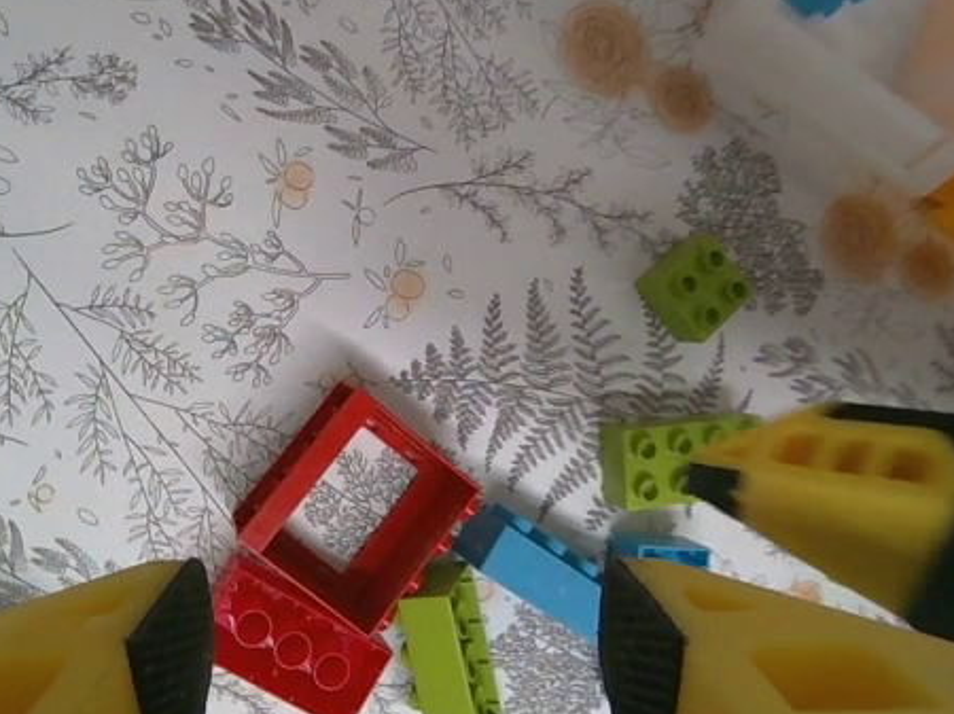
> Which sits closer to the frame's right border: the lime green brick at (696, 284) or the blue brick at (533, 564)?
the lime green brick
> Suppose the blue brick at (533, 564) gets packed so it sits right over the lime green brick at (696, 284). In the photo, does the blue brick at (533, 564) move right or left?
right
